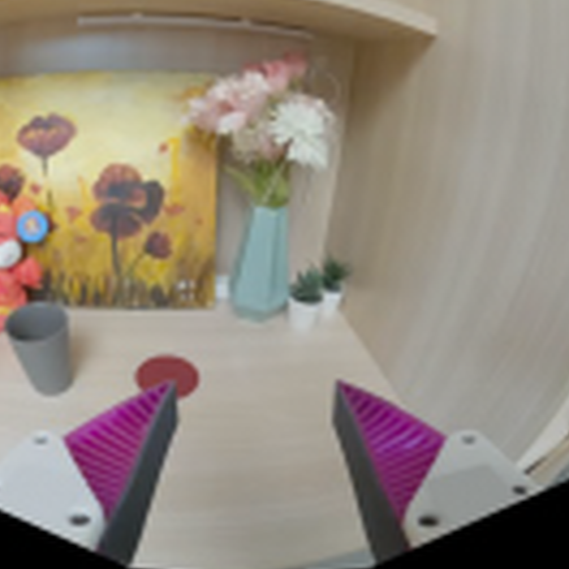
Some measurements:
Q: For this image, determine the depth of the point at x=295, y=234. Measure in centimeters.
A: 76.2cm
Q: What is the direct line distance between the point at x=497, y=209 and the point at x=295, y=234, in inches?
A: 18.4in
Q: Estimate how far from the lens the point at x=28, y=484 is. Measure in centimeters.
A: 6.8cm
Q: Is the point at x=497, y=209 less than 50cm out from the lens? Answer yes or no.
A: yes
